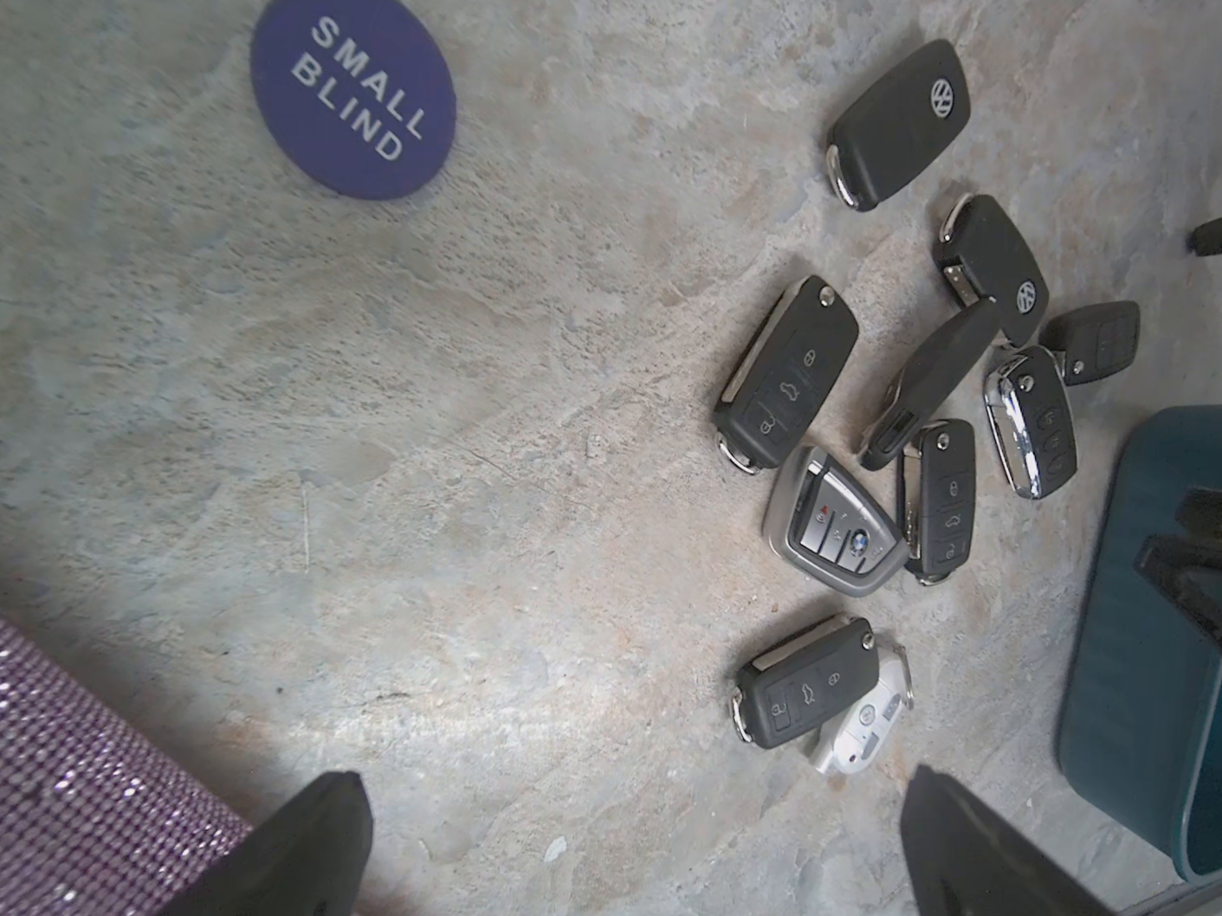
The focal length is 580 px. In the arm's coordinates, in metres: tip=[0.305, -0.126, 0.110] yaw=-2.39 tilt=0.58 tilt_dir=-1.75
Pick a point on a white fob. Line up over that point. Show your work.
White fob: at (853, 736)
Where the gripper would land: (495, 595)
Gap right in the image ≈ 0.146 m
Gap up in the image ≈ -0.080 m
Image right, in the arm's axes = (cos(yaw), sin(yaw)) = (cos(-2.39), sin(-2.39)) = (-0.731, -0.683)
Image up, in the arm's axes = (-sin(yaw), cos(yaw)) = (0.683, -0.731)
Move = gap right · image right + gap up · image up = 0.146 · (-0.731, -0.683) + (-0.080) · (0.683, -0.731) = (-0.161, -0.041) m
Target = tip + move = (0.305, -0.126) + (-0.161, -0.041) = (0.144, -0.167) m
Length of the move = √((-0.161)² + (-0.041)²) = 0.166 m
Lined up before moving (within 0.02 m)? 0.166 ≥ 0.02, so no
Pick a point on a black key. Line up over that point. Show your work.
Black key: at (905, 119)
Where the gripper would land: (495, 595)
Gap right in the image ≈ 0.146 m
Gap up in the image ≈ 0.146 m
Image right, in the arm's axes = (cos(yaw), sin(yaw)) = (cos(-2.39), sin(-2.39)) = (-0.731, -0.683)
Image up, in the arm's axes = (-sin(yaw), cos(yaw)) = (0.683, -0.731)
Move = gap right · image right + gap up · image up = 0.146 · (-0.731, -0.683) + 0.146 · (0.683, -0.731) = (-0.007, -0.206) m
Target = tip + move = (0.305, -0.126) + (-0.007, -0.206) = (0.298, -0.332) m
Length of the move = √((-0.007)² + (-0.206)²) = 0.206 m
Lined up before moving (within 0.02 m)? 0.206 ≥ 0.02, so no
